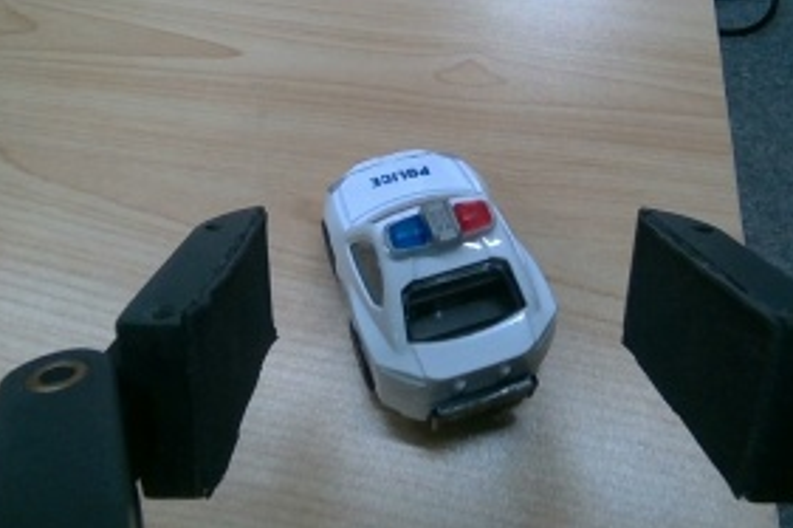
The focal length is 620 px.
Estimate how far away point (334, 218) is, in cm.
14.0
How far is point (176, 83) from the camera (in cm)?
19.0
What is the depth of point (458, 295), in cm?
12.2
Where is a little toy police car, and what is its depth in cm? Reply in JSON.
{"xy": [433, 266], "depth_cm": 11.7}
